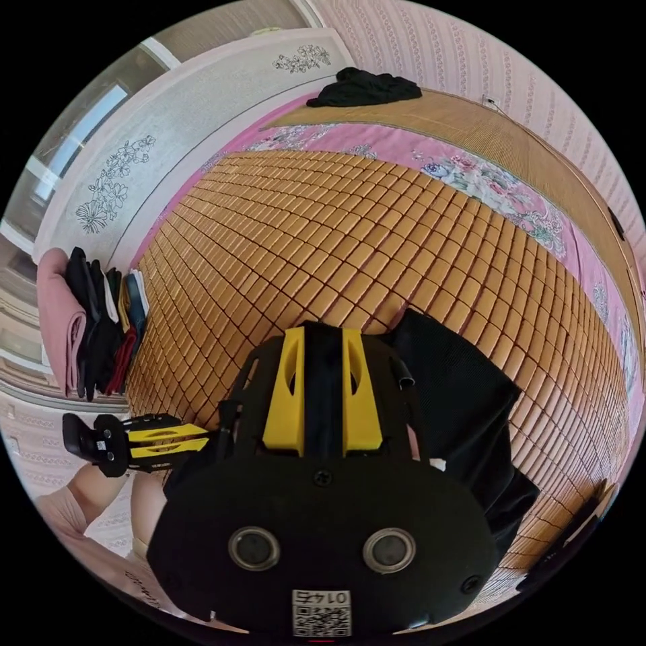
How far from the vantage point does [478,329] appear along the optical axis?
16.3 cm

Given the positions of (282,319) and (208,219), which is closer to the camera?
(282,319)

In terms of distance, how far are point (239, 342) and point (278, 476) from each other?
0.208m

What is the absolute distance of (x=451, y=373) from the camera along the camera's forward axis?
158mm

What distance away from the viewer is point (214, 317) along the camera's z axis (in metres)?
0.250

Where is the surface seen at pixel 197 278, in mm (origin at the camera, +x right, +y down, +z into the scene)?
(-229, -94, 291)

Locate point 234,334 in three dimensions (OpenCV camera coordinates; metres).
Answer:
(-0.117, 0.007, 0.232)

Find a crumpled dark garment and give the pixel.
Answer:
(366, 87)

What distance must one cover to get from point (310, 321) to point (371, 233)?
0.136m

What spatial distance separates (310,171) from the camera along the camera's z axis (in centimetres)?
28.4

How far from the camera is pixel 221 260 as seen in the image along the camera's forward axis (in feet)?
0.914

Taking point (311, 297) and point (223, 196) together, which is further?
point (223, 196)

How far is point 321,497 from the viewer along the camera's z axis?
3.9 cm

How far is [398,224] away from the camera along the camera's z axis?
211mm

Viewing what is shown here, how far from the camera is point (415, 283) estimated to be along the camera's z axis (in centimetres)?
19.0

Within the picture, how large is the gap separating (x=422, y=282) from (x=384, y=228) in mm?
87

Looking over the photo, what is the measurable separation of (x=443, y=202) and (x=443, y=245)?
90 millimetres
